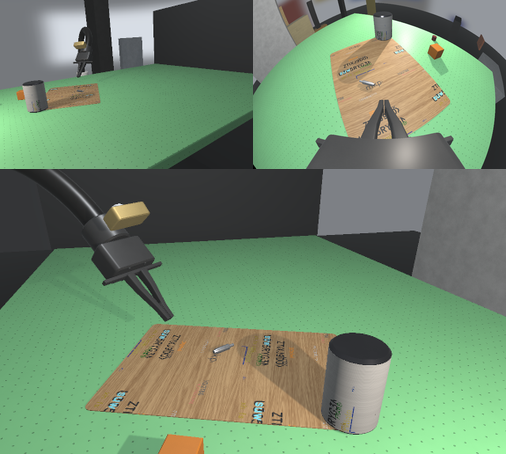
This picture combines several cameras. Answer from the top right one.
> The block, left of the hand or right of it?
right
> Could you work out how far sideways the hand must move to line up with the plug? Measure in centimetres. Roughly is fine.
4 cm to the left
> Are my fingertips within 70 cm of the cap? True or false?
true
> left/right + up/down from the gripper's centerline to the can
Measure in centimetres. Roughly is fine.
0 cm to the left, 21 cm up
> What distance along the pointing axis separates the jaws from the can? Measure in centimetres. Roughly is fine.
20 cm
